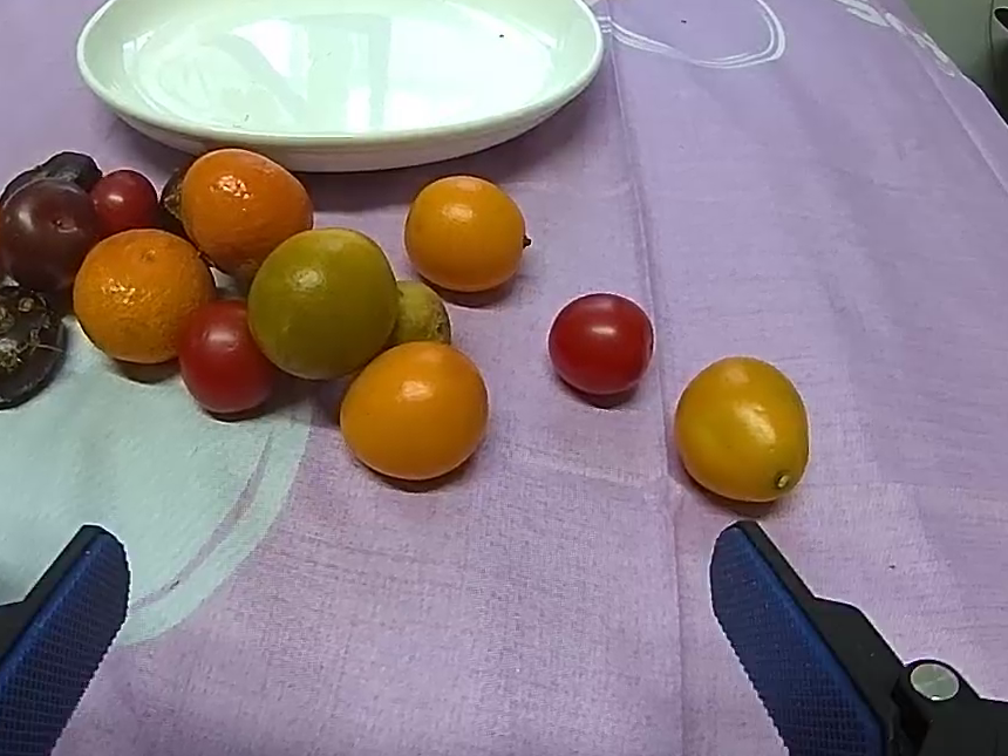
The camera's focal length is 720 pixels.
**Is this statement true or false: the red tomato at (604, 334) is not to the right of the cherry tomato at (122, 197)?
A: true
B: false**
B

**If I put my fingers on the left side of the red tomato at (604, 334), from the camera's view, are they between the red tomato at (604, 334) and the cherry tomato at (122, 197)?
A: yes
B: no**
A

**If the picture loses rows of pixels from its bottom, does the cherry tomato at (122, 197) outlast the red tomato at (604, 334)?
A: yes
B: no**
A

